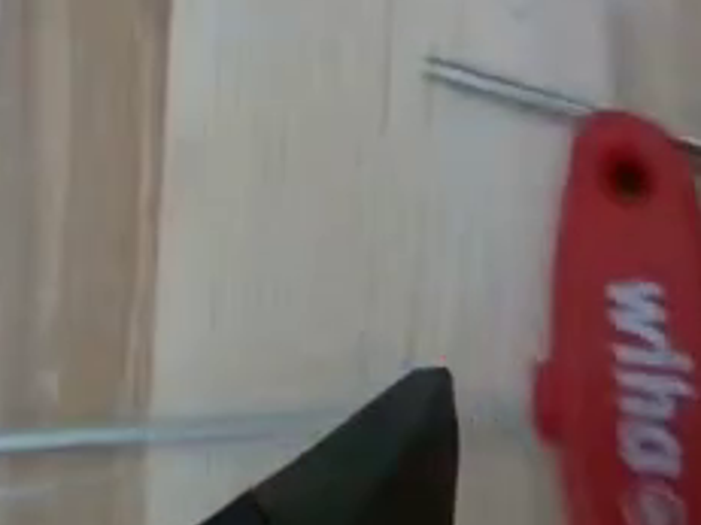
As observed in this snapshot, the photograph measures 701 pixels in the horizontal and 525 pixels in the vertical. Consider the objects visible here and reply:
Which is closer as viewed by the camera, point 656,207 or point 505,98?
point 656,207

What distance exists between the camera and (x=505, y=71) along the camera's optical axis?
5.75 inches

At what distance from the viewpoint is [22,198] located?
158 mm

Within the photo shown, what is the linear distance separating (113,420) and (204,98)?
0.049 metres

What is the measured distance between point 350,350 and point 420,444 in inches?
2.19

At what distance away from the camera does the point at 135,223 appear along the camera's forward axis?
15.3 cm

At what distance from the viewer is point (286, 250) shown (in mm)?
147

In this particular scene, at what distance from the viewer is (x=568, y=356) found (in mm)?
122

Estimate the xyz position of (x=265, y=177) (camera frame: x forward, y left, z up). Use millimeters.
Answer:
(150, 12, 13)

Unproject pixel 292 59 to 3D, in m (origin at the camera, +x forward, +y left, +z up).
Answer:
(0.154, 0.008, 0.031)

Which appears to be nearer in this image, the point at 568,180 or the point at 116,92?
the point at 568,180

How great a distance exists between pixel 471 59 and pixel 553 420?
0.057 meters

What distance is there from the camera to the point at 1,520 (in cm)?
14.7

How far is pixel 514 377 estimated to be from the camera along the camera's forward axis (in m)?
0.135

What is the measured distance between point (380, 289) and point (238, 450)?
0.029m

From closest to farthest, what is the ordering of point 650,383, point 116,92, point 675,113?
point 650,383
point 675,113
point 116,92

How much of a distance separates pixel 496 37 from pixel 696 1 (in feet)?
0.102

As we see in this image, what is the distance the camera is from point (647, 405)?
0.116 m

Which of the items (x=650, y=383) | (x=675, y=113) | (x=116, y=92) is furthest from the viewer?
(x=116, y=92)

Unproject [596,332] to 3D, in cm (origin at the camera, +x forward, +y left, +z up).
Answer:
(12.0, -3.1, -0.9)

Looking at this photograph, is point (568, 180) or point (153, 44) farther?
point (153, 44)

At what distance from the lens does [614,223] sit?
0.124 m

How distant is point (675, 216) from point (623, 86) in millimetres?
28
